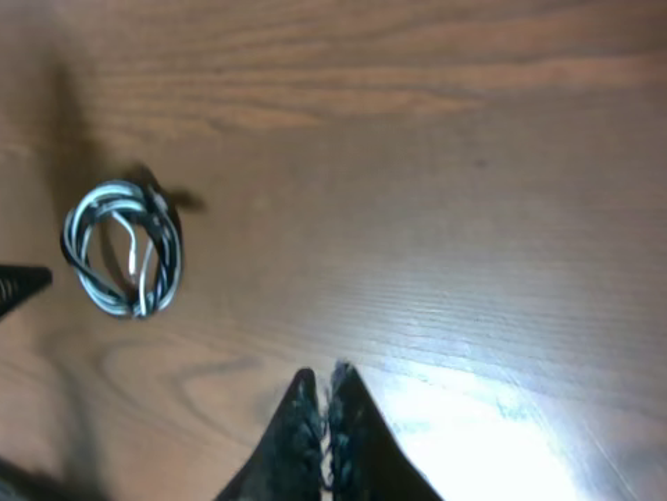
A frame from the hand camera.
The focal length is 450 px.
the coil at 79,265 distance from viewpoint (millimetres)	394
farther object (the spot at 666,333 | the spot at 462,425)	spot at 462,425
the spot at 370,48 camera range (millimetres)	291
